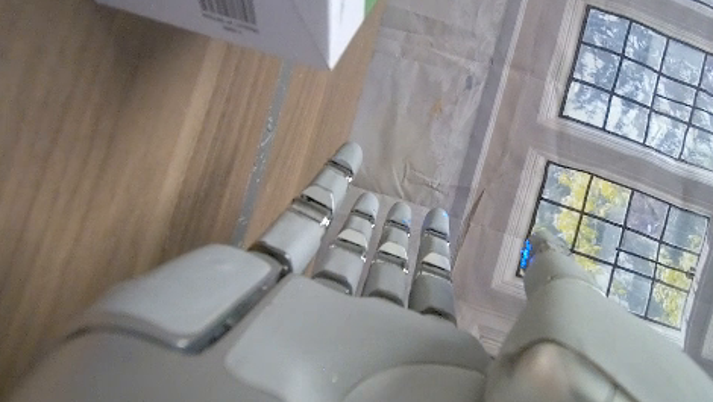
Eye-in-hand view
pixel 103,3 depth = 120 millimeters
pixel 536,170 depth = 465 millimeters
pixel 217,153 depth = 200 millimeters
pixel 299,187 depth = 347 millimeters
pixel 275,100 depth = 253 millimeters
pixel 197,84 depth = 172 millimeters
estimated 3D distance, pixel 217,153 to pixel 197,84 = 38 millimeters
